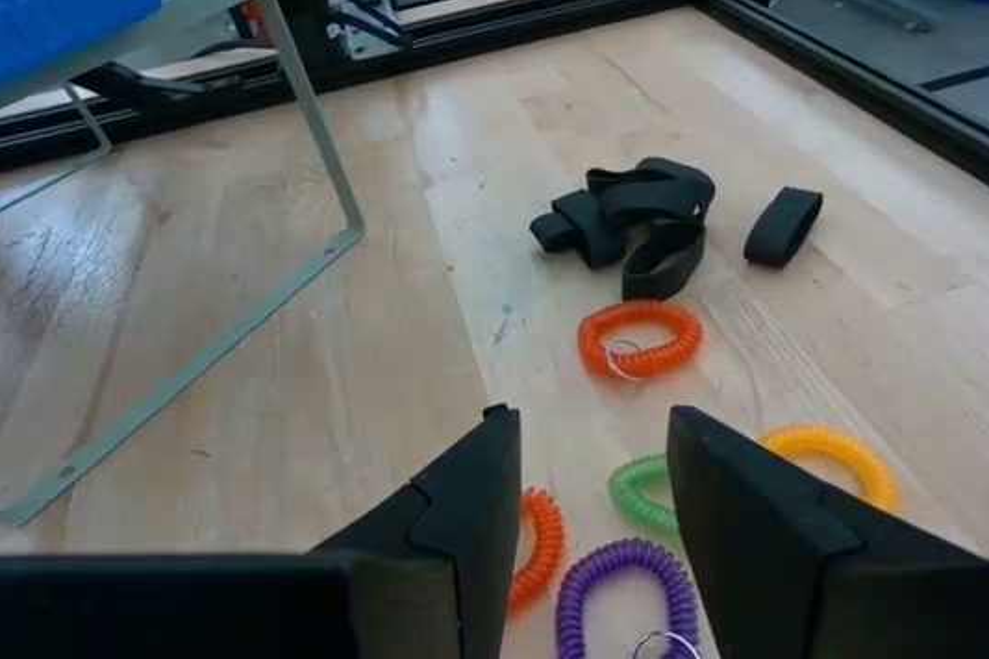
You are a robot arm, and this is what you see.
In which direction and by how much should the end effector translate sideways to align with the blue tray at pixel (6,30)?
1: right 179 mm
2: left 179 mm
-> 2
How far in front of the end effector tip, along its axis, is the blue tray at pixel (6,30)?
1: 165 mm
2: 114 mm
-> 2
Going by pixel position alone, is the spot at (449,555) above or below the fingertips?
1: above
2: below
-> 2
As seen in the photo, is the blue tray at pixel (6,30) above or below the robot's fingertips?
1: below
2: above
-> 2
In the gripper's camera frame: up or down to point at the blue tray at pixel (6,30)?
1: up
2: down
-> 1
